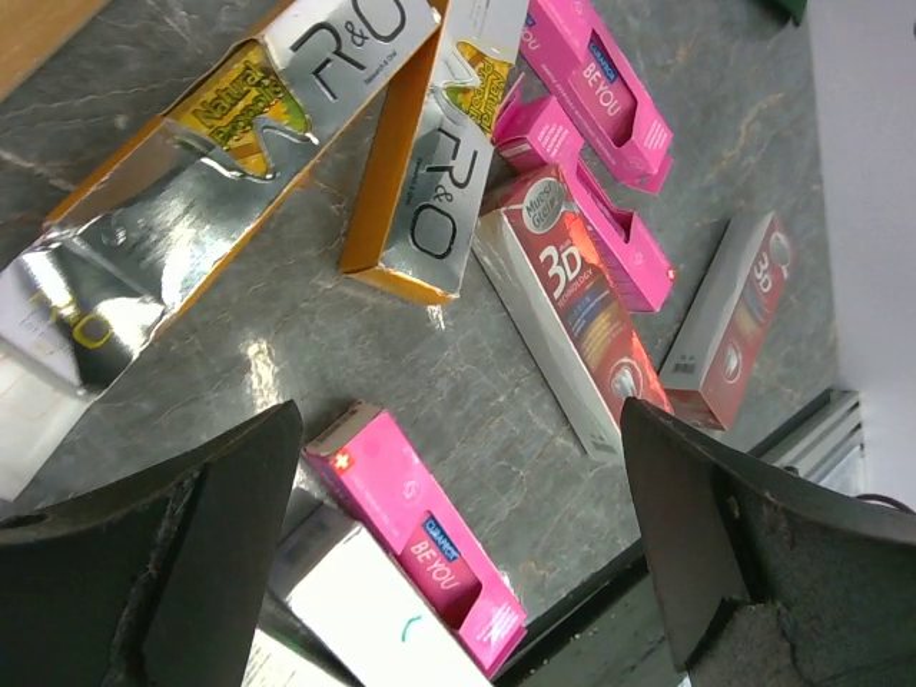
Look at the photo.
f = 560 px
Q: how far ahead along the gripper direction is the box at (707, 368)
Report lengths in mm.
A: 175 mm.
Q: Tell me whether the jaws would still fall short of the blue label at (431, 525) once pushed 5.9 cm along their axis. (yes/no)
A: No.
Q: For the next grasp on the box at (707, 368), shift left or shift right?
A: Right.
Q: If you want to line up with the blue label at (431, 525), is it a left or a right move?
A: Left.
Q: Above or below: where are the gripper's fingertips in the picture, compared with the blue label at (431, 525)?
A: Above.
